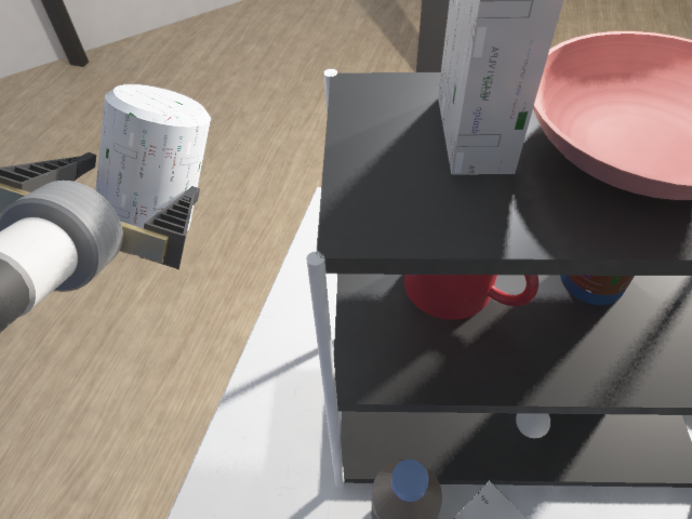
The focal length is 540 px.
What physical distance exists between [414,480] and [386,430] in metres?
0.166

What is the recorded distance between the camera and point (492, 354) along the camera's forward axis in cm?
46.0

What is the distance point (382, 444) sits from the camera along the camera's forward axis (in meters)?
0.598

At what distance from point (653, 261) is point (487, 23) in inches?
6.02

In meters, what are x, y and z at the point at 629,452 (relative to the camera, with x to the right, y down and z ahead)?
(0.308, 0.210, 0.584)

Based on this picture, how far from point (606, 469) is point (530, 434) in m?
0.087

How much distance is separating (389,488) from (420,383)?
0.316 ft

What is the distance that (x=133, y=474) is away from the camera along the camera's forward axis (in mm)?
1517

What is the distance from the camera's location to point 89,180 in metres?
2.305

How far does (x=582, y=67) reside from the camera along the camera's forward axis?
0.366 meters

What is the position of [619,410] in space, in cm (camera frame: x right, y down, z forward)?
(21.9, 12.1, 43.1)

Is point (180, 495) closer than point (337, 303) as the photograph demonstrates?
No

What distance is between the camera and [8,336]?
1817mm

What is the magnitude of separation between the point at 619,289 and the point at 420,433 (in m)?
0.265

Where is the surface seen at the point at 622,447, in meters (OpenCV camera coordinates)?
(0.302, 0.205, 0.588)

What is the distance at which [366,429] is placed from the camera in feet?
1.999

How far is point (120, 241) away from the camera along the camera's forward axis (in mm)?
394

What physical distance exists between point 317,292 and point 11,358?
1.823m

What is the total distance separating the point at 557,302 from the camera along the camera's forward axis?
49.2 cm

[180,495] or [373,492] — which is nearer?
[373,492]
